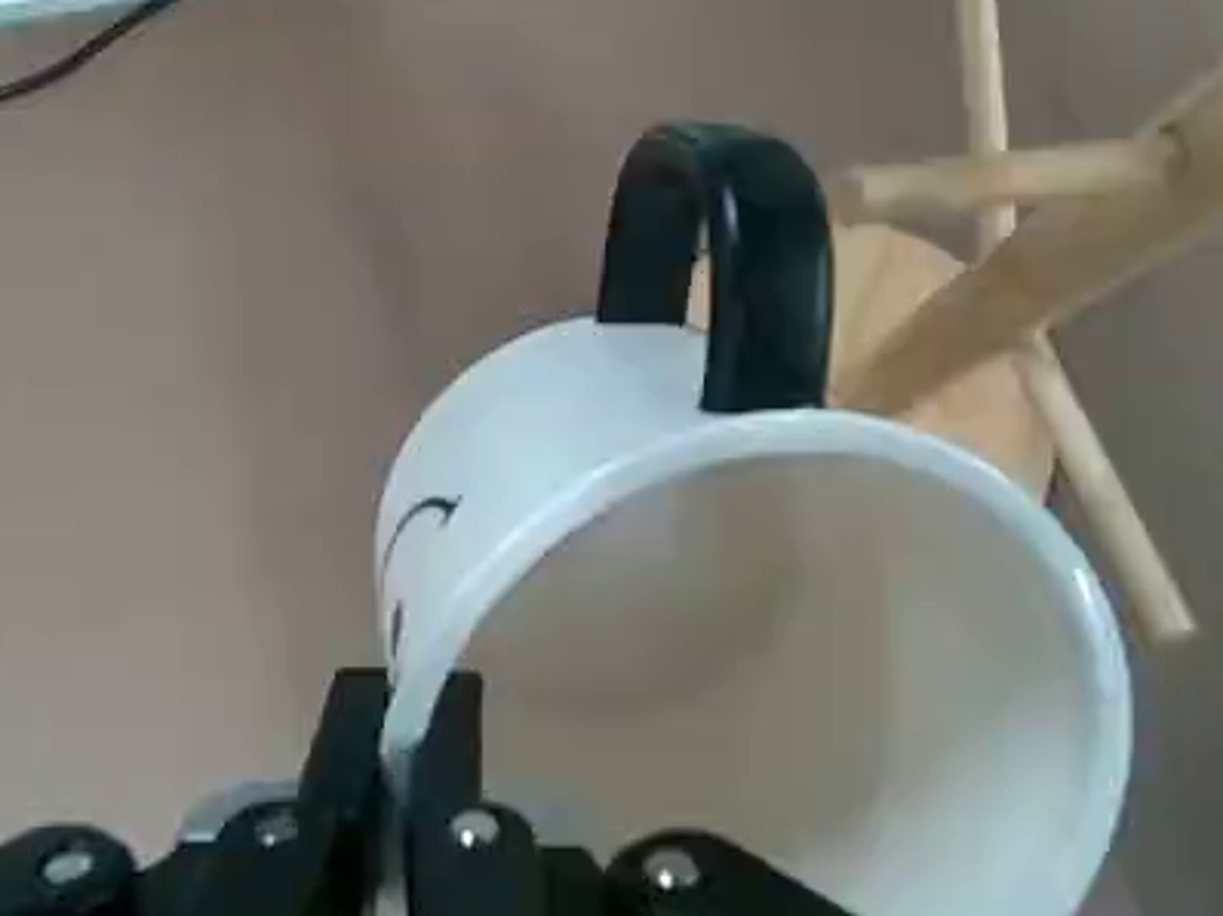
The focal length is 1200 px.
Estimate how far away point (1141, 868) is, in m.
0.39
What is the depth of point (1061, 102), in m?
0.47
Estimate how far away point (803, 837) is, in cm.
19.0
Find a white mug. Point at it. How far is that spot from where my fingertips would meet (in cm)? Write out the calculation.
Where the fingertips would meet: at (412, 739), depth ≈ 15.6 cm
White mug: at (766, 619), depth ≈ 20.7 cm
Forward = object depth − fingertip depth = 20.7 − 15.6 = 5.1 cm
Right of the fingertips ≈ 5.9 cm
Down from the fingertips ≈ -0.4 cm
Total distance = √(forward² + right² + down²) = √(5.1² + 5.9² + (-0.4)²) = 7.8 cm
